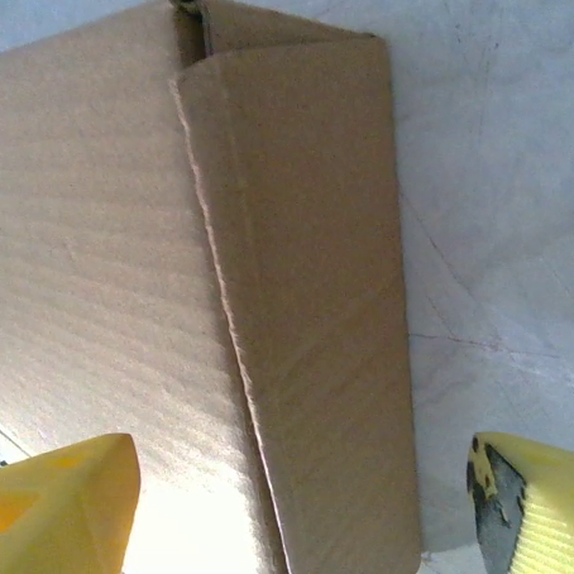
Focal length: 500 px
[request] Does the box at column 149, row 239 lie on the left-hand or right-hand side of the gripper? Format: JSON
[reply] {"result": "left"}
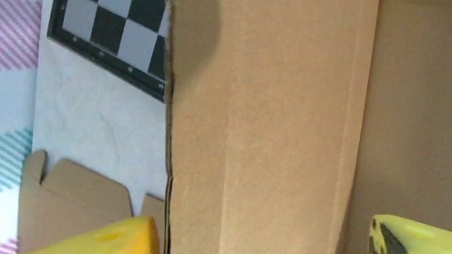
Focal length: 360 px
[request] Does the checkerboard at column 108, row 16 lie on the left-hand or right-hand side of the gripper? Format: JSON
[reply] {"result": "left"}
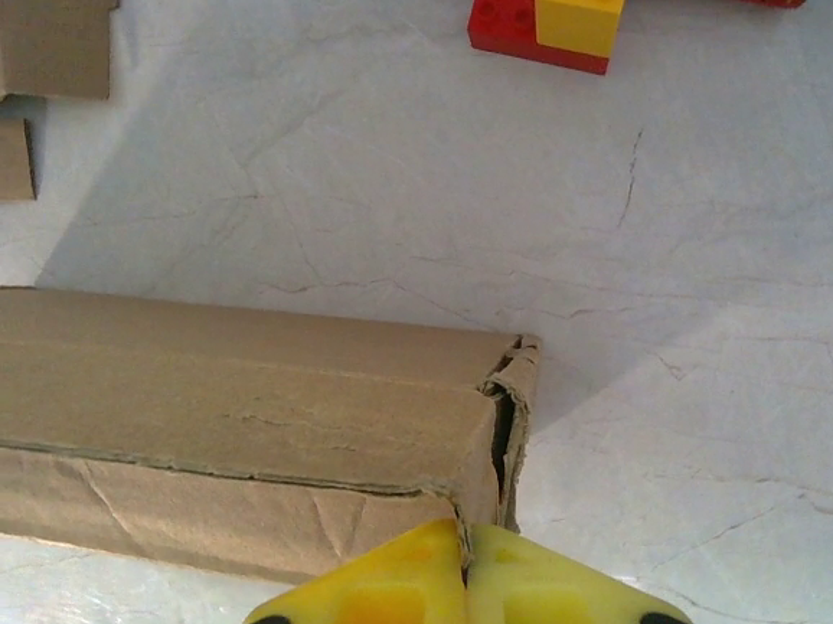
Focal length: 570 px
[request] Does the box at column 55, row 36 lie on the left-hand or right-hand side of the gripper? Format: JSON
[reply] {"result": "left"}
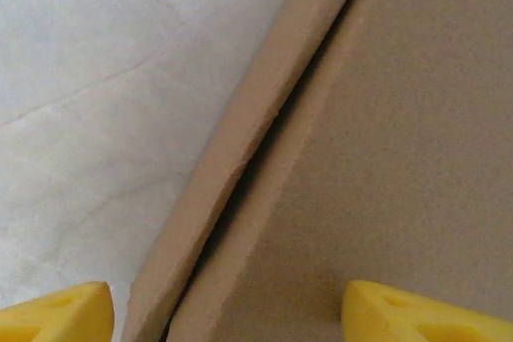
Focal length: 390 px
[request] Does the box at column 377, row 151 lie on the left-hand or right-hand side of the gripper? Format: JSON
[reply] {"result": "right"}
